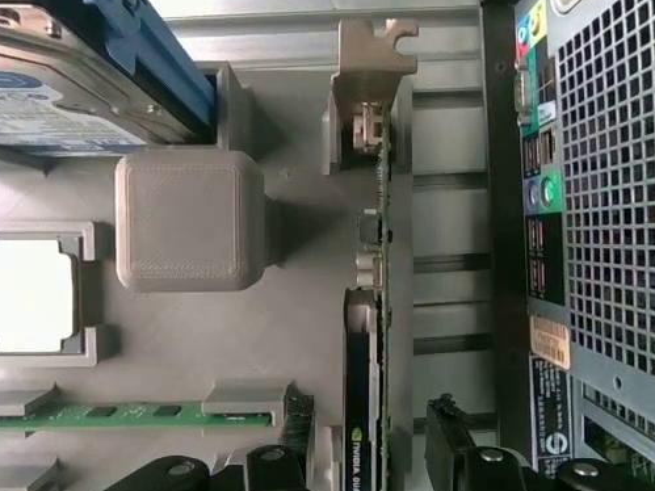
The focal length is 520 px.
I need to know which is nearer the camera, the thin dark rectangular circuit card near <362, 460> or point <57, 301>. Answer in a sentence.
The thin dark rectangular circuit card near <362, 460> is the nearer one.

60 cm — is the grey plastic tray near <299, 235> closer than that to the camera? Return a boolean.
true

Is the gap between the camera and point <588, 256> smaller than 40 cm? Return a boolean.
true

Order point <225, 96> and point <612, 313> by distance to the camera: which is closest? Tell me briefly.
Looks like point <612, 313>.

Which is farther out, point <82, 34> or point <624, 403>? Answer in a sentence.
My answer is point <624, 403>.

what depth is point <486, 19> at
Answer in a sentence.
Its depth is about 23.3 cm.

